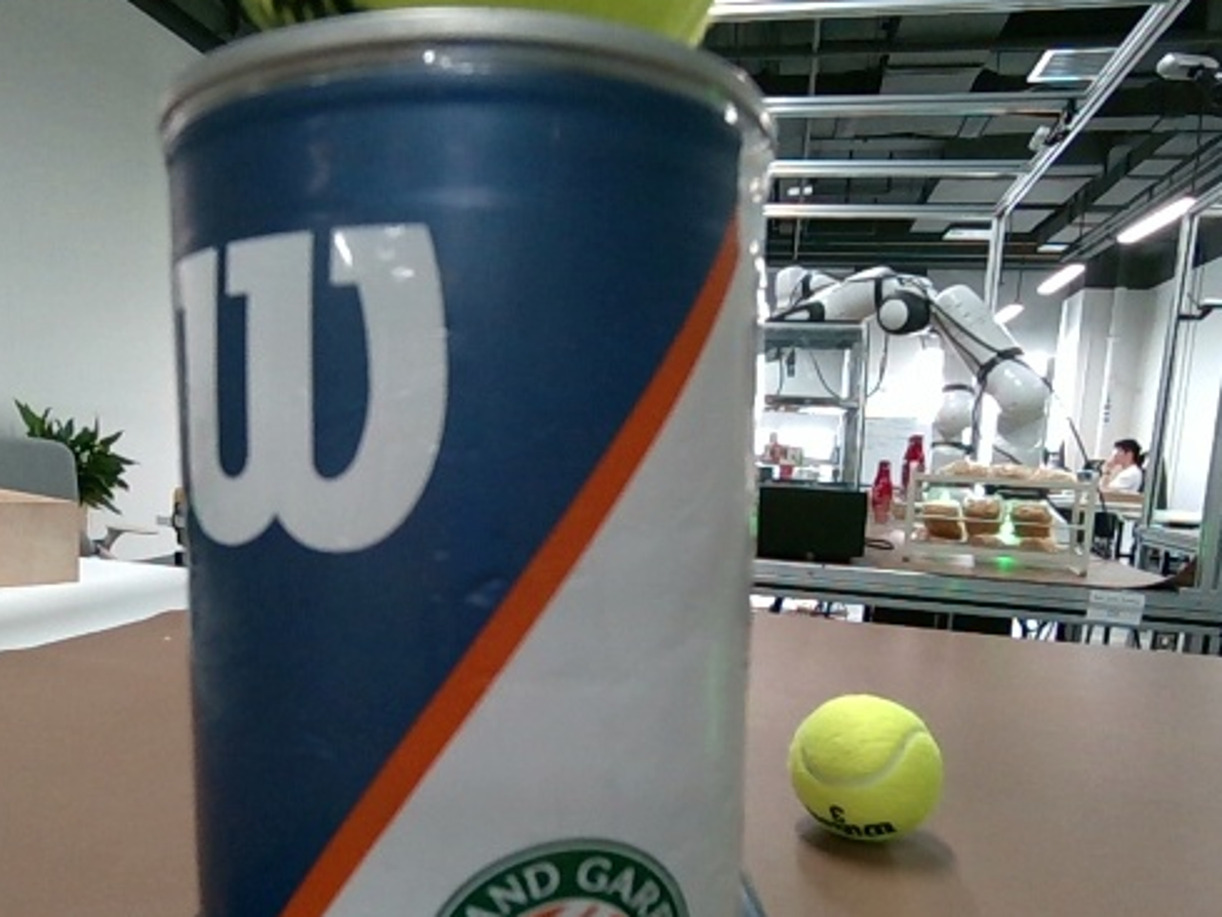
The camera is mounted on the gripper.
Prompt: When you look at this photo, can you tell me which of the two, the ball located at (863,755) or the blue-and-white Wilson can, is positioned farther away from the camera that took it?
Response: ball

Prompt: For a two-finger grasp, how wide is the ball located at (863,755), in cm? Roughly is fine.
Response: 7

